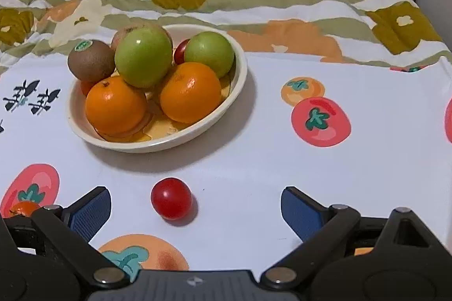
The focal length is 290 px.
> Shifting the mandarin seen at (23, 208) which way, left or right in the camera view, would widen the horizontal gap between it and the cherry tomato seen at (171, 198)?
Left.
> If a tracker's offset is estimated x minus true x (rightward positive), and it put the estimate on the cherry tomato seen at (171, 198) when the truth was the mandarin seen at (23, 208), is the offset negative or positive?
Positive.
